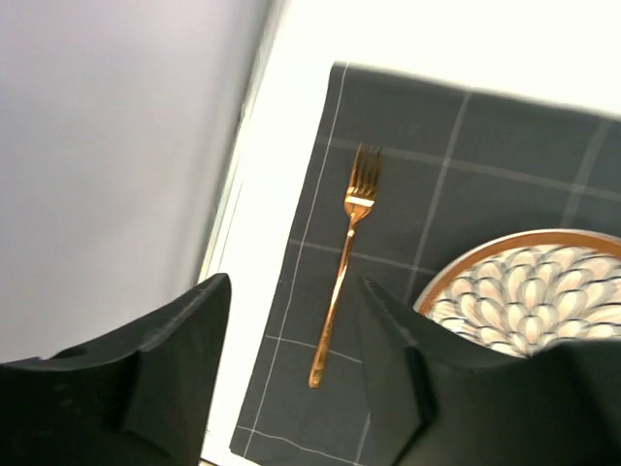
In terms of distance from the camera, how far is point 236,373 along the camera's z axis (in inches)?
13.81

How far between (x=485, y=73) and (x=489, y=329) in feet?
0.657

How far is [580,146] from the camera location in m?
0.279

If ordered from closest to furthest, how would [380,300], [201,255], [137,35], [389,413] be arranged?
[389,413] < [380,300] < [137,35] < [201,255]

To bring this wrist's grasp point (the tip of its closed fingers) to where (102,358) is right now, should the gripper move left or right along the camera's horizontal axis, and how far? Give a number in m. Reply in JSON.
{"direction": "left", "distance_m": 0.031}

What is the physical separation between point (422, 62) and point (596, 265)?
0.200 metres

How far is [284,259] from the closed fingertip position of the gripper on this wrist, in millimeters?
183

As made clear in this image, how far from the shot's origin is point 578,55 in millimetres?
280

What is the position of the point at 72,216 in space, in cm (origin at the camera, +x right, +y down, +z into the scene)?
(-14.1, -1.3, 22.6)

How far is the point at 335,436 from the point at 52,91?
322 millimetres

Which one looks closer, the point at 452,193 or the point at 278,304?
the point at 452,193

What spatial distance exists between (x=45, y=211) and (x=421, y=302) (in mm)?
247

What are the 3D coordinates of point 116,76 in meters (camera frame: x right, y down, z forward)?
(-0.115, -0.099, 0.227)

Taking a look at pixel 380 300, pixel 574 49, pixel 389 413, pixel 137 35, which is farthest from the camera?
pixel 574 49

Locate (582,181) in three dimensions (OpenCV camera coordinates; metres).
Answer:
(0.207, -0.044, 0.281)

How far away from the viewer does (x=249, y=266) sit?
1.131 feet

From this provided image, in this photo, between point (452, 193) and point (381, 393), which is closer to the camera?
point (381, 393)

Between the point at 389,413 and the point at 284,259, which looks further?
the point at 284,259

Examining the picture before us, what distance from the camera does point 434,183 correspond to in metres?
0.304

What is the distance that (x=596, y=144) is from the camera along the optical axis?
0.277 meters

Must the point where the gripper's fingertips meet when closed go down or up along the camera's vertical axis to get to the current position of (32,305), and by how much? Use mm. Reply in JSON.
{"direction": "down", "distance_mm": 21}

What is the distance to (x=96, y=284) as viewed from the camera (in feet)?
0.867

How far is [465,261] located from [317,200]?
0.127 m

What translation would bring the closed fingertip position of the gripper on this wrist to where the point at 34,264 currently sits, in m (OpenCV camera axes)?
(-0.147, -0.003, 0.061)

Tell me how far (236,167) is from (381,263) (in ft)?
0.516

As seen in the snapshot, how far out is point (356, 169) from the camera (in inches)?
12.44

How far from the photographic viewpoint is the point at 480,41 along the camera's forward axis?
294 millimetres
